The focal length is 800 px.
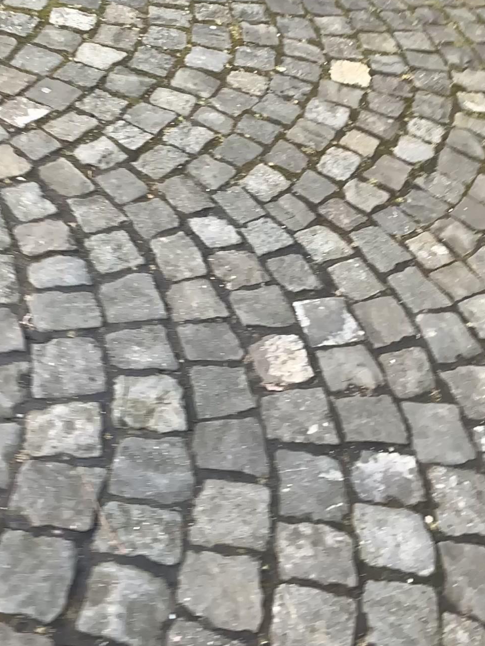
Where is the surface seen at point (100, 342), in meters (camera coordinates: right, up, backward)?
(-0.22, -0.03, -1.21)

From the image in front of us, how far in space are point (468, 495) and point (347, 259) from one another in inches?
18.9

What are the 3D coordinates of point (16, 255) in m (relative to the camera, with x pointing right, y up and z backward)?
(-0.37, 0.11, -1.29)

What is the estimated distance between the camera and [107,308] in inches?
49.5

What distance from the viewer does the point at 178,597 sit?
0.97 metres

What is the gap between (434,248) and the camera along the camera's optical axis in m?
1.51

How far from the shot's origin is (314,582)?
3.33 ft

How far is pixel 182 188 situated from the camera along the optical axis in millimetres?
1490

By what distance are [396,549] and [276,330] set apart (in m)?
0.39

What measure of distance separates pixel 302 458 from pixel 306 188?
62cm

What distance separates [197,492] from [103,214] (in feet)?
1.83

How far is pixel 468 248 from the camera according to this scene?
1528 mm

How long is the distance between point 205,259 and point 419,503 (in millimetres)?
533

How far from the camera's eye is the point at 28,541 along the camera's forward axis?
3.23ft

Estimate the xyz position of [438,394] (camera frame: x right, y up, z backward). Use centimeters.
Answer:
(31, -11, -127)

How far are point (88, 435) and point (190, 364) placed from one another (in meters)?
0.19

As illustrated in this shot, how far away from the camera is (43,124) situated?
1.53 meters

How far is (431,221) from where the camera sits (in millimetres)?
1562
